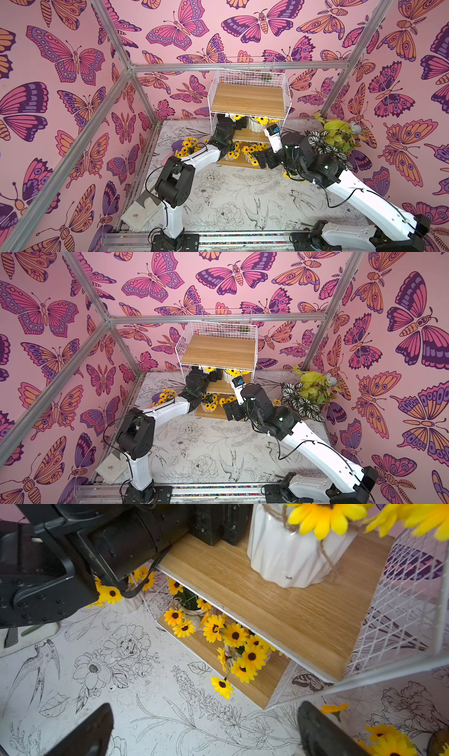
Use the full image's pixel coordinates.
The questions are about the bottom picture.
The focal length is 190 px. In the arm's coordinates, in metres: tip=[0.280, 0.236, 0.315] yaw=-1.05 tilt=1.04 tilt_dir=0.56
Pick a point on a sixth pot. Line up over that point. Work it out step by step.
Sixth pot: at (394, 753)
Spot straight below the gripper: (217, 731)
Gap right in the picture ≈ 0.188 m
Gap up in the picture ≈ -0.022 m
Picture right, in the arm's axes = (cos(yaw), sin(yaw)) = (cos(-1.05), sin(-1.05)) = (0.498, -0.867)
Picture up, in the arm's axes = (-sin(yaw), cos(yaw)) = (0.867, 0.498)
Move = gap right × picture right + gap up × picture up = 0.188 × (0.498, -0.867) + (-0.022) × (0.867, 0.498) = (0.075, -0.174) m
New position = tip + move = (0.280, 0.236) + (0.075, -0.174) = (0.355, 0.062) m
Distance to move = √(0.075² + (-0.174)²) = 0.189 m
Lined up before the move (within 0.02 m)? 0.189 ≥ 0.02, so no
